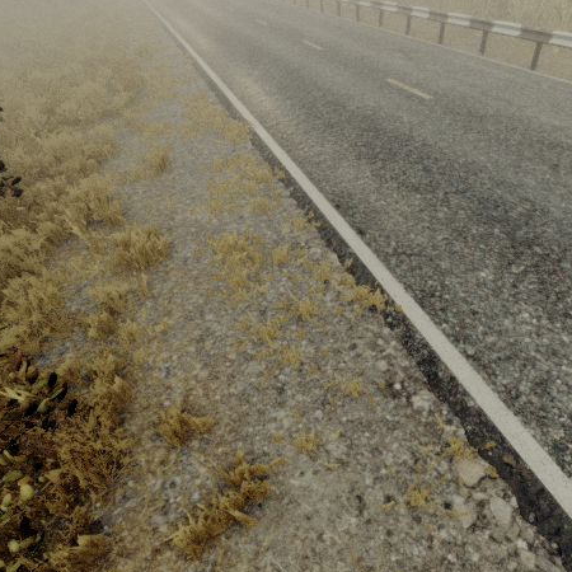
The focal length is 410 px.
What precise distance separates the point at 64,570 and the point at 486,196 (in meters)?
5.59

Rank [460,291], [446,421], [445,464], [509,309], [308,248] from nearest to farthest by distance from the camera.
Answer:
[445,464], [446,421], [509,309], [460,291], [308,248]

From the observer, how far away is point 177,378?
12.3 feet

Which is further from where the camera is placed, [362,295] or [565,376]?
[362,295]

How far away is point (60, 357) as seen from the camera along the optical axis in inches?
162

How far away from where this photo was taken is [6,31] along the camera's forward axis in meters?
20.0

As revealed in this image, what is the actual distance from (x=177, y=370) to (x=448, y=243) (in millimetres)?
3216

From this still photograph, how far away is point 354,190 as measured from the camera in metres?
5.75

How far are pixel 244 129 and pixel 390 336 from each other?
5876 millimetres

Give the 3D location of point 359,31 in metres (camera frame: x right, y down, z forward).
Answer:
(2.77, -9.56, 14.99)

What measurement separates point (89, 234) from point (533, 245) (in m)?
5.64

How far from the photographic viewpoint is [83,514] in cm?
272

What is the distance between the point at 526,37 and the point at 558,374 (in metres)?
10.5

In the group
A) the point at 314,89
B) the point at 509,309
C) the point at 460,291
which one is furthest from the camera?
the point at 314,89

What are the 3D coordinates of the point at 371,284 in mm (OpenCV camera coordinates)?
(928, -21, 4313)

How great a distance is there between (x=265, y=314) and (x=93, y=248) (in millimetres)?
2630

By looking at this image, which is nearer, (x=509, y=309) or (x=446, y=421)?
(x=446, y=421)

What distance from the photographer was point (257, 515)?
2797 millimetres

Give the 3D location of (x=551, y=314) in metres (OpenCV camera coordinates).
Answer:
(2.44, 0.26, 3.61)

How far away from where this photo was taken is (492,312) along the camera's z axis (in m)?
3.73

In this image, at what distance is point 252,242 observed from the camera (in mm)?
5300

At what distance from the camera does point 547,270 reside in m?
4.04

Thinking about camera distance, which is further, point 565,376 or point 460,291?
point 460,291
